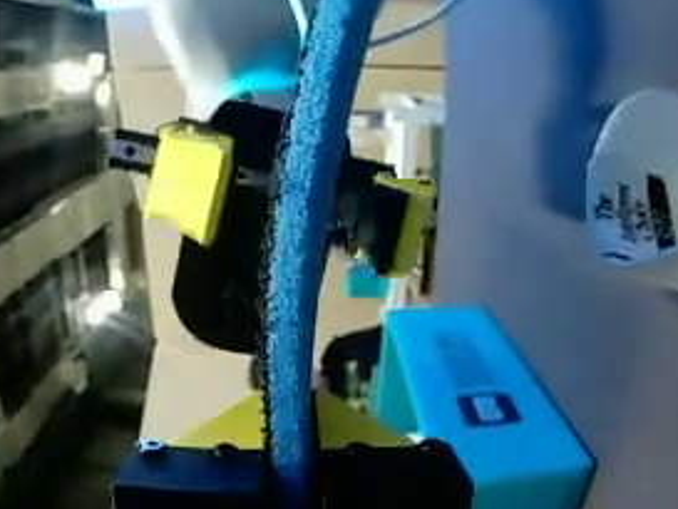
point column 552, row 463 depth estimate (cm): 40
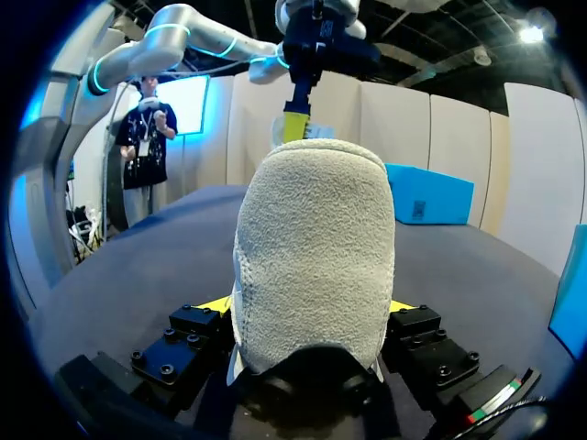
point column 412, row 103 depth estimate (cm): 153
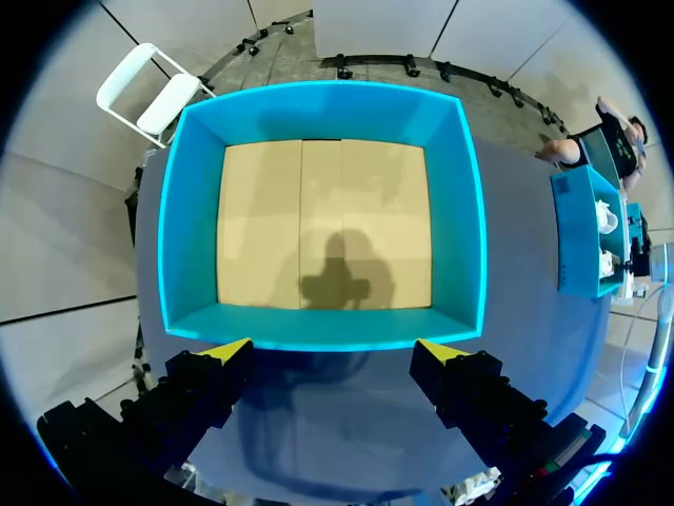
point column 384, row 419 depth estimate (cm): 34
